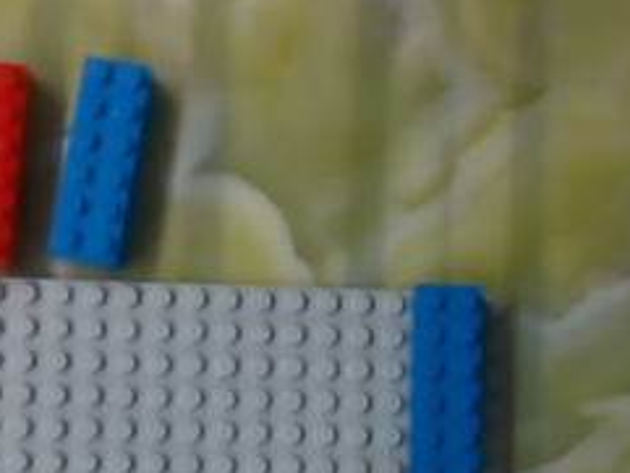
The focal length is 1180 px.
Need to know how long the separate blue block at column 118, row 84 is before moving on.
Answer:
1.9 in
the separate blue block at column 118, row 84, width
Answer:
0.7 in
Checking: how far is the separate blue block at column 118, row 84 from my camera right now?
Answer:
10.9 in
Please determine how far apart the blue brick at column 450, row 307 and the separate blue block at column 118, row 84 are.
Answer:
3.7 in
